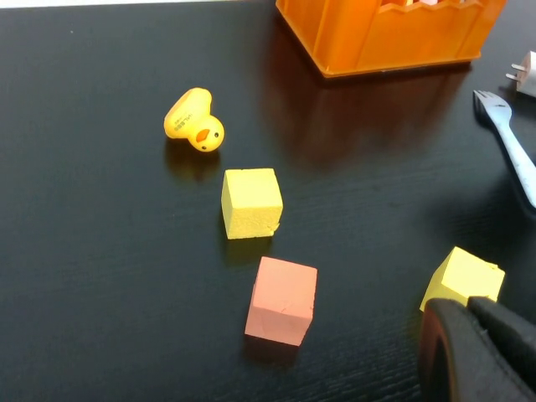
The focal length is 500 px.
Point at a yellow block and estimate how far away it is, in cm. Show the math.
Location: (252, 203)
Edges: (249, 169), (254, 237)
Size in the image = √((254 - 249)² + (237 - 169)²) = 68 px
Real size ≈ 4.9 cm
Distance from the camera = focal length · real size / size in the image = 500 · 4.9 / 68 = 36.0 cm
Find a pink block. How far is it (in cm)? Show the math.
Location: (280, 316)
Edges: (274, 340), (291, 263)
Size in the image = √((291 - 274)² + (340 - 263)²) = 79 px
Real size ≈ 4.9 cm
Distance from the camera = focal length · real size / size in the image = 500 · 4.9 / 79 = 31.0 cm
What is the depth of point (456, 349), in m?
0.09
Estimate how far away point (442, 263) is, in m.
0.36
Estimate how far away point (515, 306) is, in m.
0.37
